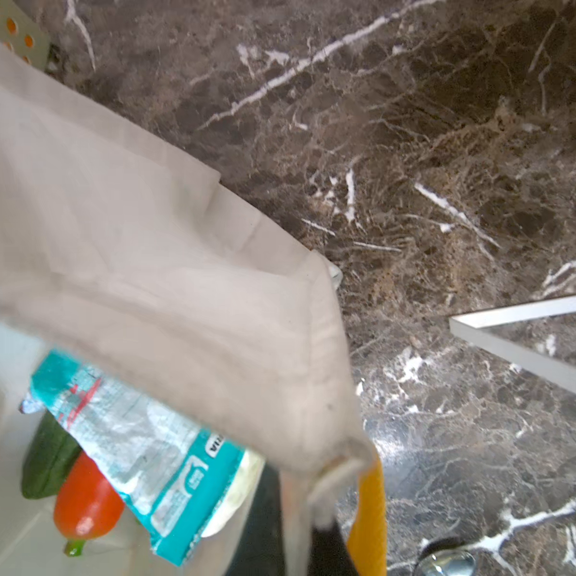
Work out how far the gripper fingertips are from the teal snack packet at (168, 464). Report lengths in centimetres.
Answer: 8 cm
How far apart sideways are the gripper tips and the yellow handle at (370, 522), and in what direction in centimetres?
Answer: right by 2 cm
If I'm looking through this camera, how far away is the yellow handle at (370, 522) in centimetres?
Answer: 8 cm
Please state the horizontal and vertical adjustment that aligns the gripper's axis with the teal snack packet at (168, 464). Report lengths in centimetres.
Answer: left by 6 cm; down by 5 cm
